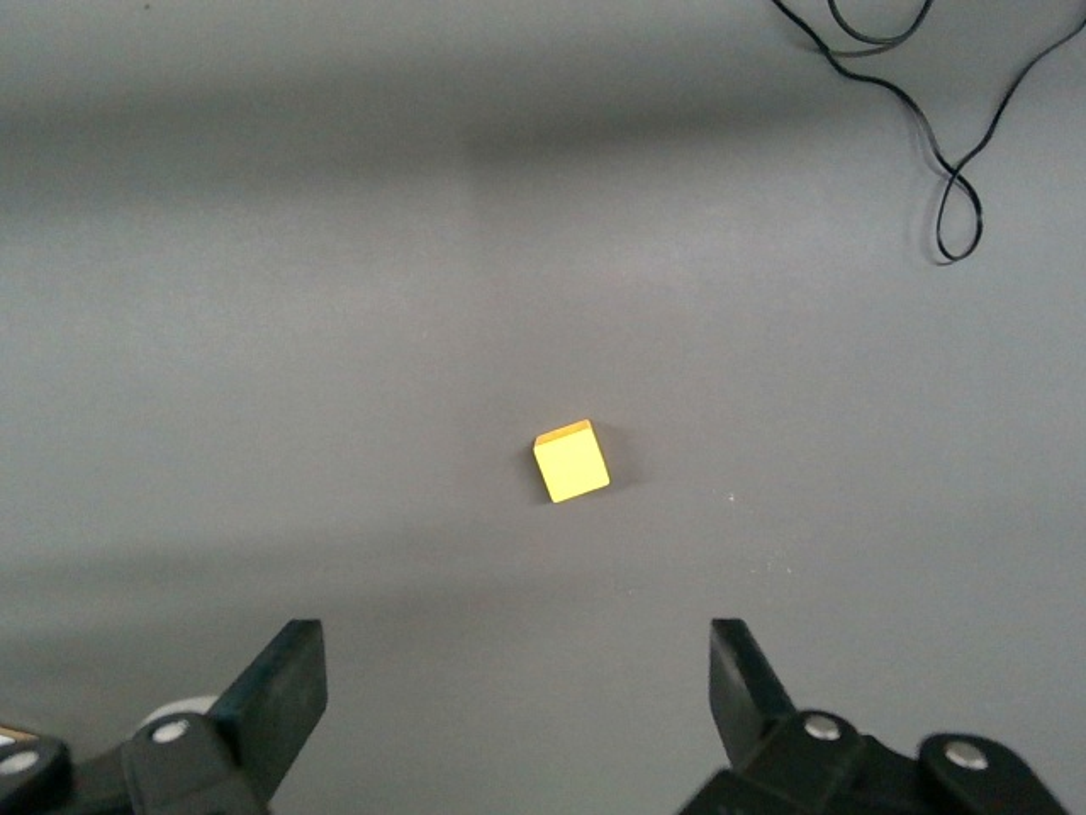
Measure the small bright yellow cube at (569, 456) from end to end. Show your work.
Real size ~ 5.7 cm
Edges: (559, 428), (582, 492)
Apparent size = sqrt((582 - 559)**2 + (492 - 428)**2) = 68 px
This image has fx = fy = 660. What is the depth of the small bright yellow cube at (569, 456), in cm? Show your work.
Depth = focal length * real size / apparent size = 660 * 5.7 / 68 = 55.3 cm
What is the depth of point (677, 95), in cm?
55.0
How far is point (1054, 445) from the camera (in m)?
0.581
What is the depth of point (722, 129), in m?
0.553
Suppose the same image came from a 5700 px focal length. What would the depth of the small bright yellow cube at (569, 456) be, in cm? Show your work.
Depth = focal length * real size / apparent size = 5700 * 5.7 / 68 = 477.8 cm
